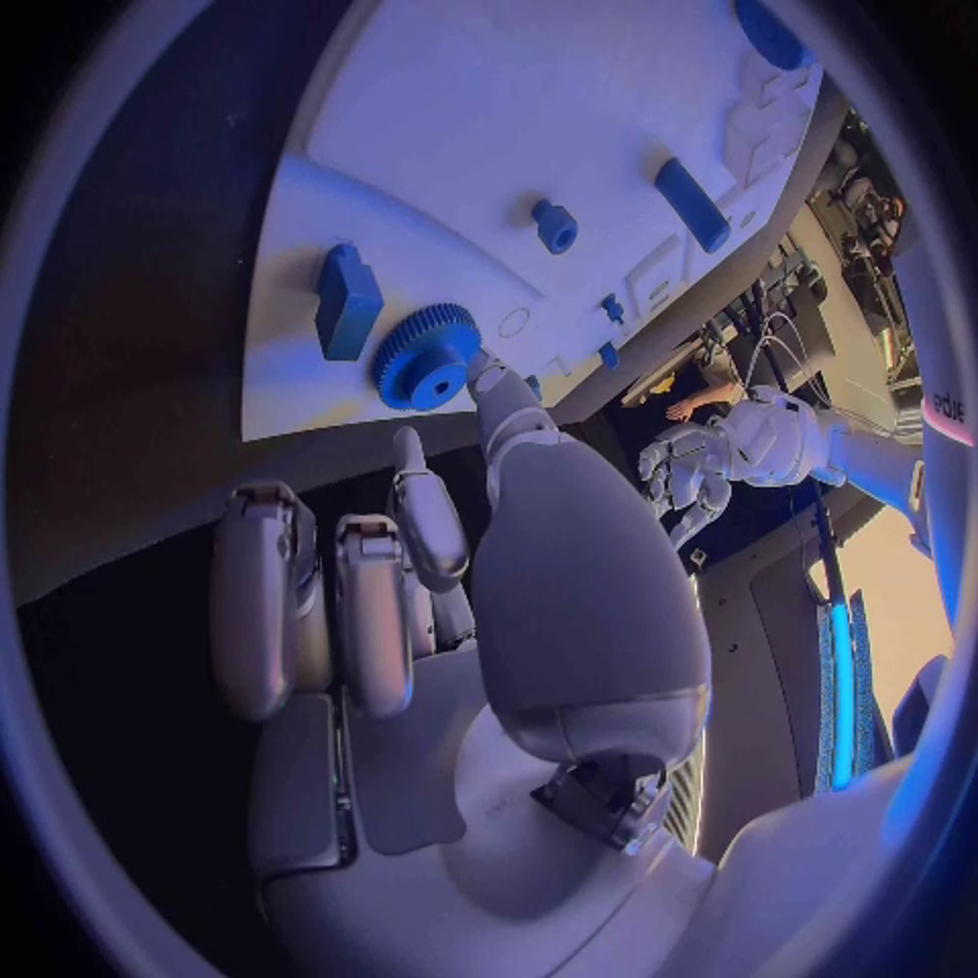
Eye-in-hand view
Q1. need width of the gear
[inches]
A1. Approximately 2.2 inches

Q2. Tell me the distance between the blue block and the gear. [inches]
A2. Approximately 2.5 inches

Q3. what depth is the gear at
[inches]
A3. Approximately 4.9 inches

